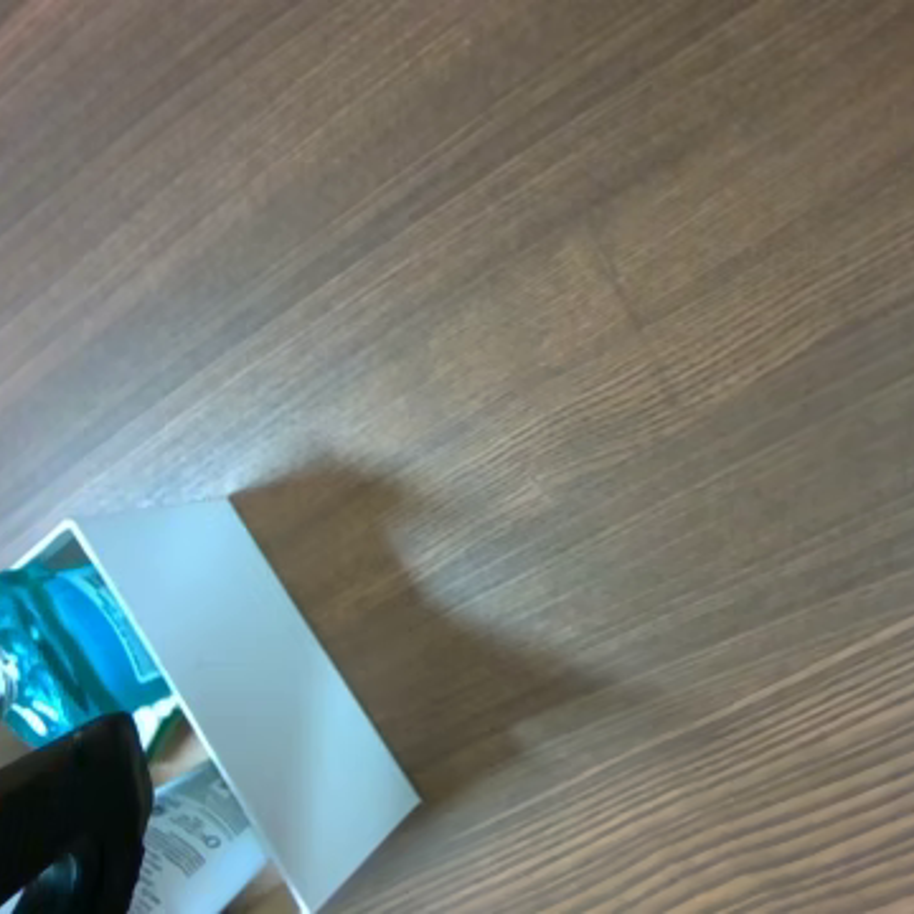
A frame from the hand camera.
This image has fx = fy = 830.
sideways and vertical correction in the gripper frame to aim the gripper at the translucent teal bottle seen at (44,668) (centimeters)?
left by 19.4 cm, down by 12.7 cm

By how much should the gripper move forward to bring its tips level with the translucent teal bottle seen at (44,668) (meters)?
0.169 m

